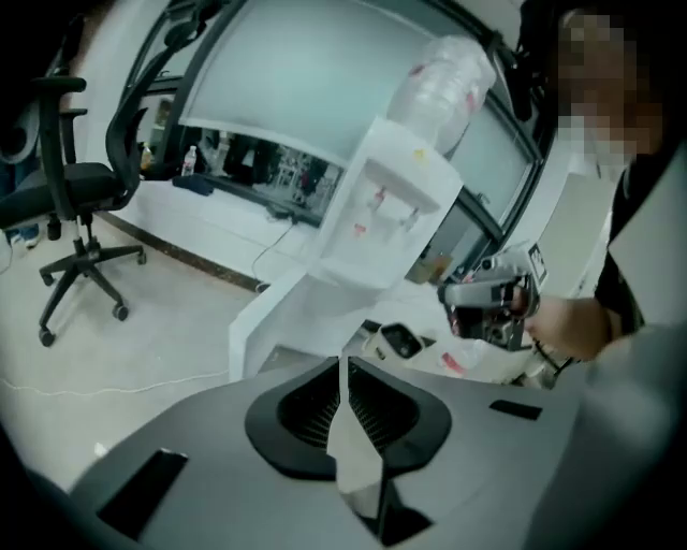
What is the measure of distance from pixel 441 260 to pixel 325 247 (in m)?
1.334

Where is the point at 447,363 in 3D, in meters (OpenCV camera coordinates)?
(0.606, 0.500, 0.758)

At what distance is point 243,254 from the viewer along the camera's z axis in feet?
2.406

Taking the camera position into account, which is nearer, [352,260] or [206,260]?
[352,260]

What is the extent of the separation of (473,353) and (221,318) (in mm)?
1252

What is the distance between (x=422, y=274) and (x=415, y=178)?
741mm

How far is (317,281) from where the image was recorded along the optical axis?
49.9 cm

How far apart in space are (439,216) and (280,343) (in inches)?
29.12

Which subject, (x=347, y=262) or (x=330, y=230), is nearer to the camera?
(x=330, y=230)

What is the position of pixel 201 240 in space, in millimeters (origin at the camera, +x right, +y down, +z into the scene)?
(-728, -189, 678)

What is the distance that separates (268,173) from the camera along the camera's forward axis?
2.935ft

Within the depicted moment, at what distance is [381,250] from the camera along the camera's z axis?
0.487 m

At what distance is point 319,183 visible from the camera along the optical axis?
92.1 centimetres

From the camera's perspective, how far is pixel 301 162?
86.0cm

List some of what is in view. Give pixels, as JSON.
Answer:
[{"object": "clear bottle", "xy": [444, 75]}, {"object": "white water dispenser", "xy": [376, 214]}]

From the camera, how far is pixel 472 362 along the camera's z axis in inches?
26.15

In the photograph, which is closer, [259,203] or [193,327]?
[193,327]

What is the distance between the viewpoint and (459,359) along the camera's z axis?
27.61 inches
